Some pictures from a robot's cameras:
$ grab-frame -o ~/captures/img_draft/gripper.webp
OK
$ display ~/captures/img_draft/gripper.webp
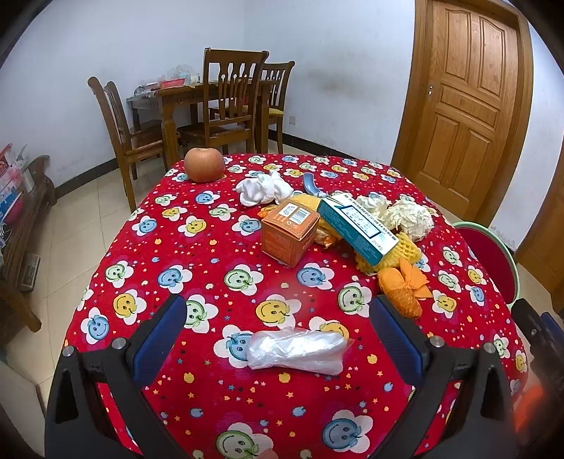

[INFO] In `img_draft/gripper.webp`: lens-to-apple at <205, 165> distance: 13.7 inches
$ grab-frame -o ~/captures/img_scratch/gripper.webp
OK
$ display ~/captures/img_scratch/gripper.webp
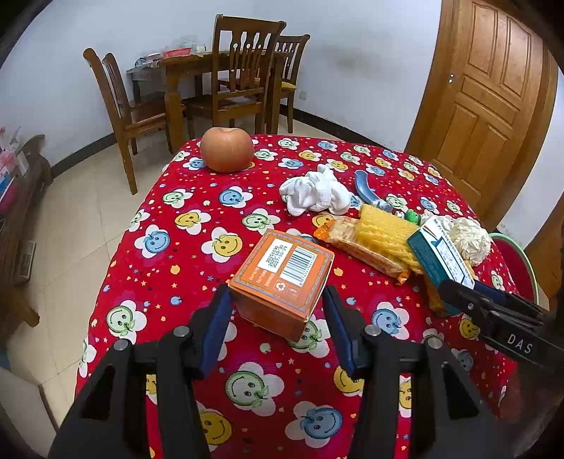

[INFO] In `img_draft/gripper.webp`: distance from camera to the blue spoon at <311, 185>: 14.0 inches
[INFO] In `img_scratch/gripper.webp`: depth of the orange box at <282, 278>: 4.1 inches
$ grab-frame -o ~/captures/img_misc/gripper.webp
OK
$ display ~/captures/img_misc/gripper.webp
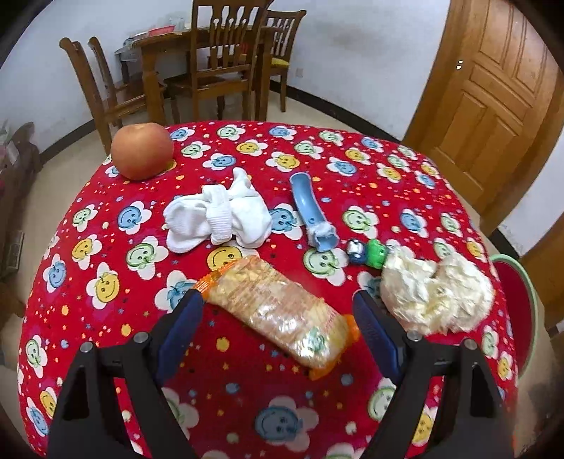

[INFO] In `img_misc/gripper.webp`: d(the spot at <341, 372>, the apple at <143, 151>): 10.3 inches
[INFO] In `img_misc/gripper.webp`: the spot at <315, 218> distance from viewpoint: 7.1 inches
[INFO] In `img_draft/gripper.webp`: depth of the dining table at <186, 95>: 36.2 inches
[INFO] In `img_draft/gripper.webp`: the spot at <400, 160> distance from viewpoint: 58.9 inches
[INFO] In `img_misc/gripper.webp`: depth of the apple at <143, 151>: 7.2 inches
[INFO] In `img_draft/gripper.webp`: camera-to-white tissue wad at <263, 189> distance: 11.7 inches
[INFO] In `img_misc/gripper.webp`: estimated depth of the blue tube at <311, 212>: 7.3 inches
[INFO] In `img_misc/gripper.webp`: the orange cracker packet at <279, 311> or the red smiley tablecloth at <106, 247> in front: the orange cracker packet
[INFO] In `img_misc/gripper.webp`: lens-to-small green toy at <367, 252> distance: 6.4 inches
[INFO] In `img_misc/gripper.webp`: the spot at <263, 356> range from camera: 4.7 inches
